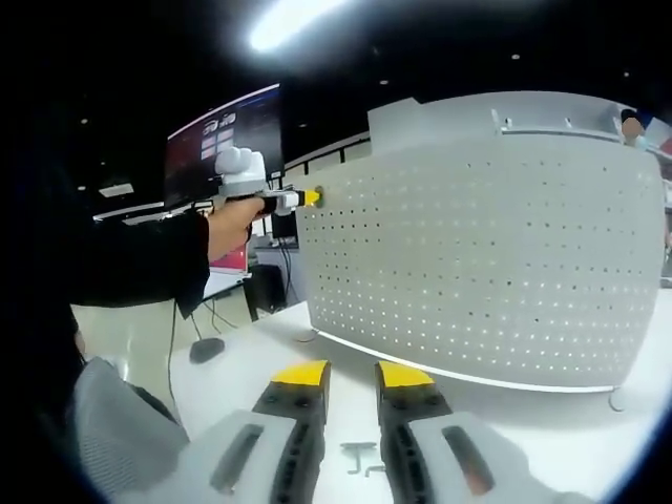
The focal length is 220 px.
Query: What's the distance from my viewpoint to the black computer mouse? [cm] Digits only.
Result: 40.9
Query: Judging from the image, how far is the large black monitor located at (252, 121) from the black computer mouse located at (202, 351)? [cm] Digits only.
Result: 69.8
